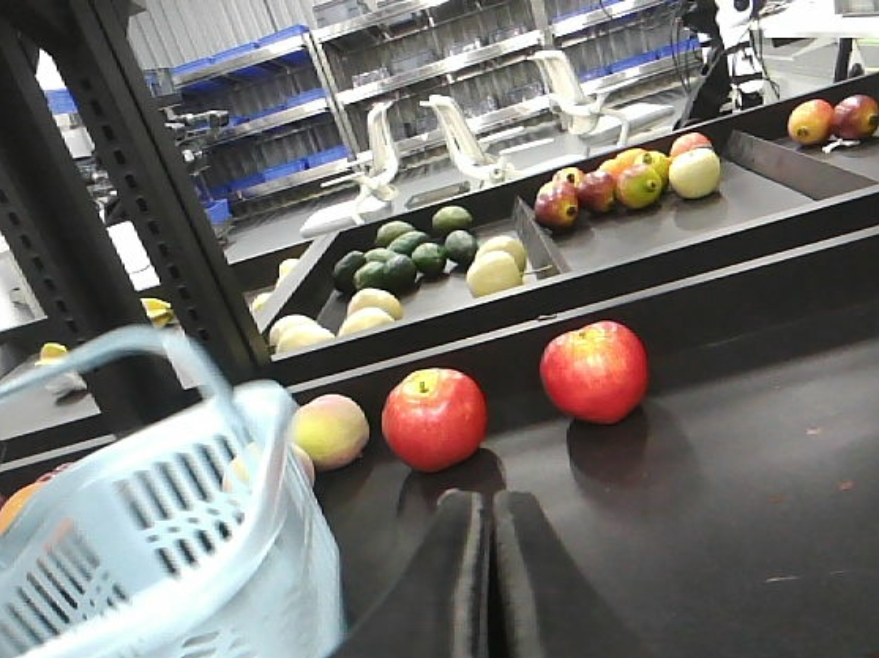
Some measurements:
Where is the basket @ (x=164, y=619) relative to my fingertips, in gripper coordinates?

5.5 in to the left / 6.4 in down / 7.2 in forward

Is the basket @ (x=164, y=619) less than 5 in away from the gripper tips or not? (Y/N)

N

